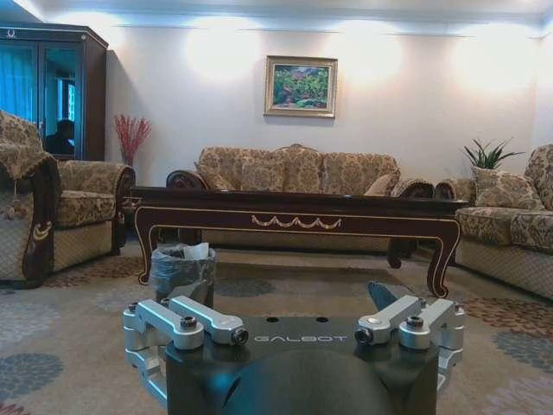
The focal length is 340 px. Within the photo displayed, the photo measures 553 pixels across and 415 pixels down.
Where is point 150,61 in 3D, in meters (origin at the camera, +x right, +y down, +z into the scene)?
(-1.368, -1.672, 3.791)

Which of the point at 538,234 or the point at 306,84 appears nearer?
the point at 538,234

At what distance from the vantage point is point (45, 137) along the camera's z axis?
3.506 metres

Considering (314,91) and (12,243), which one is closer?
(12,243)

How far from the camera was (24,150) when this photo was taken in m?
1.466

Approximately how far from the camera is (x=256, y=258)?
261.4 centimetres

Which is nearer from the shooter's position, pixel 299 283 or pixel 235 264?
pixel 299 283

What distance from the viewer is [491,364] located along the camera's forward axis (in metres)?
1.053

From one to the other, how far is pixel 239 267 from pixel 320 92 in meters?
2.367

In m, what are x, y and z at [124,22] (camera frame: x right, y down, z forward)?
(-1.655, -2.115, 3.770)

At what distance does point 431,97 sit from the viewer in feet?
12.211

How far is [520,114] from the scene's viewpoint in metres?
3.699

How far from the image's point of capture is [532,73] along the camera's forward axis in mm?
3687

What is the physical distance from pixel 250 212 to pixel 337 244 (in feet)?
4.528

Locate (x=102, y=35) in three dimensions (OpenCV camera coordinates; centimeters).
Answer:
(-191.5, -196.7, 378.4)

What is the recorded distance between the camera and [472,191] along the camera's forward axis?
2505 mm

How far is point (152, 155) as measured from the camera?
383.1 centimetres

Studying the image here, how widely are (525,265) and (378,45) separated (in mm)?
2872

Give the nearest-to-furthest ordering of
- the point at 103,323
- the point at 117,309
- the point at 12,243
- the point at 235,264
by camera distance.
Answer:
the point at 103,323 < the point at 117,309 < the point at 12,243 < the point at 235,264

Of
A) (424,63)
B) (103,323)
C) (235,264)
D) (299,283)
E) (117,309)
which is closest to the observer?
(103,323)

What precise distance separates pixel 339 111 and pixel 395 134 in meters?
0.676

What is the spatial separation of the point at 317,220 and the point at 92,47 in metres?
3.272

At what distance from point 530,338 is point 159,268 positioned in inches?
55.29
